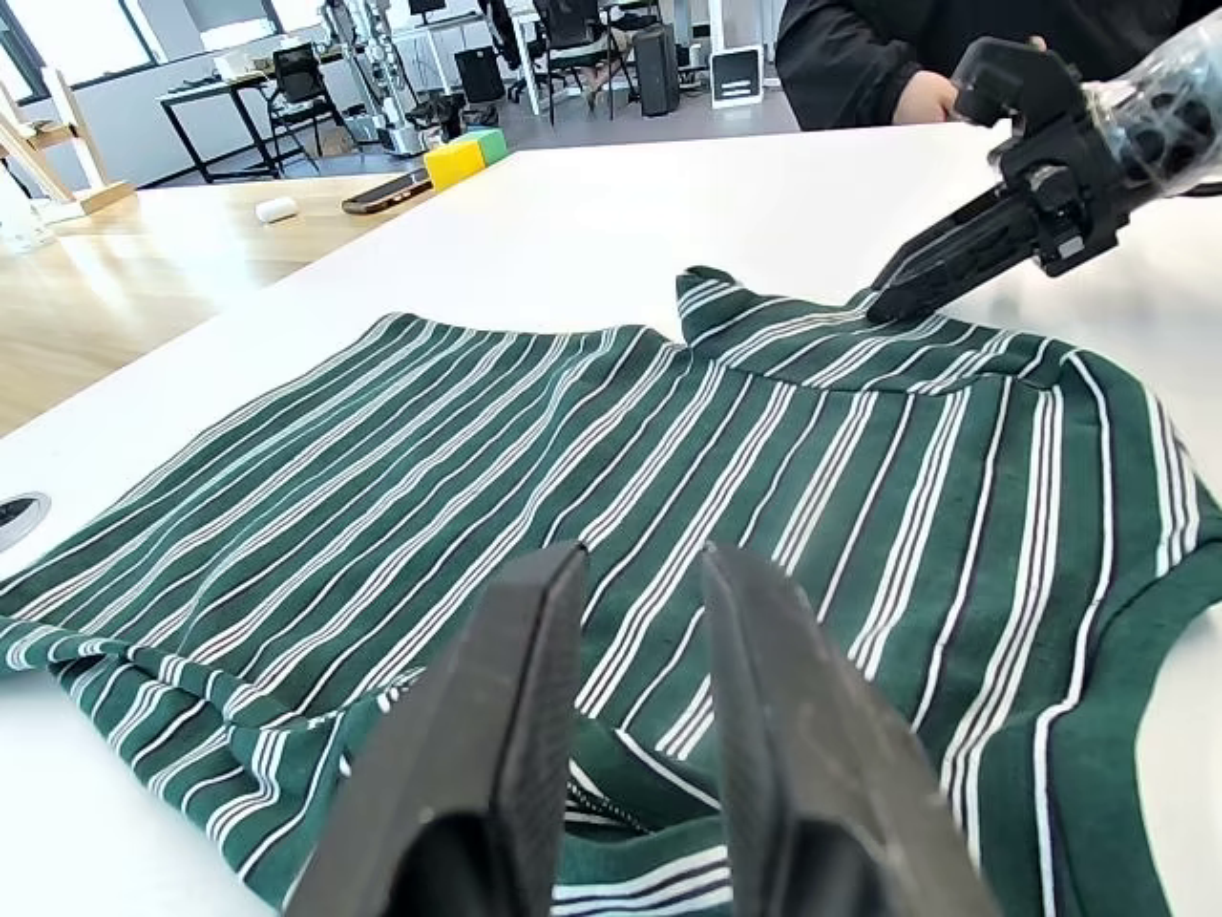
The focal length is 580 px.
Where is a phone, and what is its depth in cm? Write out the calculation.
Pixel: (398, 188)
Endpoints: (346, 213), (428, 177)
Apparent size = √((428 - 346)² + (213 - 177)²) = 90 px
True size ≈ 11.6 cm
Depth = focal length · true size / apparent size = 580 · 11.6 / 90 = 74.8 cm
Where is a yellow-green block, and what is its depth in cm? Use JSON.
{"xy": [463, 157], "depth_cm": 70.6}
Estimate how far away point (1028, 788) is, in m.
0.14
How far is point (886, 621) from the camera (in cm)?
18.0
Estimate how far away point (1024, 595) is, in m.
0.18
